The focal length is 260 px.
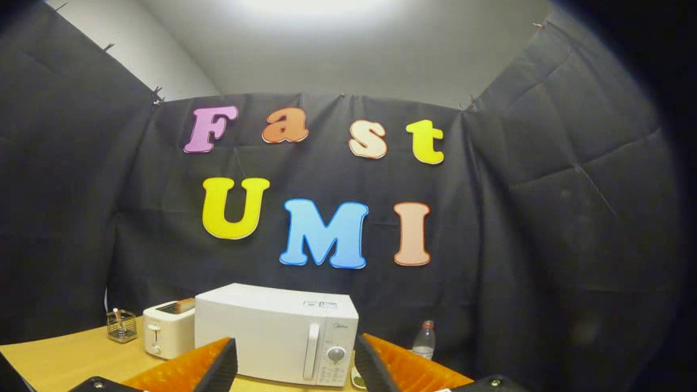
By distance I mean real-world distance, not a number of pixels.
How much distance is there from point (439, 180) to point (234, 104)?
3.706 ft

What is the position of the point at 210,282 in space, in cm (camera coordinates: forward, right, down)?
(91.5, -56.4, 39.8)

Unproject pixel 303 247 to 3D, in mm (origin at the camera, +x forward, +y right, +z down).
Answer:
(998, -175, 231)

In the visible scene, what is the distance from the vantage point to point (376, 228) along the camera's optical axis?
3.463 ft

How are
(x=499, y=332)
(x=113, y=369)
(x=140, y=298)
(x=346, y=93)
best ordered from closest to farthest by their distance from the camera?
(x=113, y=369) → (x=499, y=332) → (x=140, y=298) → (x=346, y=93)

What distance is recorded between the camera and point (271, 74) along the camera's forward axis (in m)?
2.53

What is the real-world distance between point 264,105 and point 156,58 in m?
1.50

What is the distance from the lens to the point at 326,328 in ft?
1.64

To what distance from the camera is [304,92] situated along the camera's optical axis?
132.9 cm

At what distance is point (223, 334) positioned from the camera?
47.9 cm

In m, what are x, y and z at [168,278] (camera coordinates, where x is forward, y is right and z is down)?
(0.890, -0.779, 0.391)

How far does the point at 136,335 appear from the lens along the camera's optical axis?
1.665 ft

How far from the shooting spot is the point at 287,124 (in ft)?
4.01

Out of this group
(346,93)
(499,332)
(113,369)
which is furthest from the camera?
(346,93)

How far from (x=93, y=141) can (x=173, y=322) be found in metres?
1.03

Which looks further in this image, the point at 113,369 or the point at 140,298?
the point at 140,298

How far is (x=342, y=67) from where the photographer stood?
2454 millimetres

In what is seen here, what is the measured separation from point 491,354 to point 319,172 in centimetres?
110.4

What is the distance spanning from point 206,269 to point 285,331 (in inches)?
24.98

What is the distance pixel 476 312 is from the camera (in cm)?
88.8

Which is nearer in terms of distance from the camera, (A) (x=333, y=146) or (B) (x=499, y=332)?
(B) (x=499, y=332)

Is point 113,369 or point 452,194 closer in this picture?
point 113,369

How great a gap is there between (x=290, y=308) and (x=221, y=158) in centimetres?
90.8
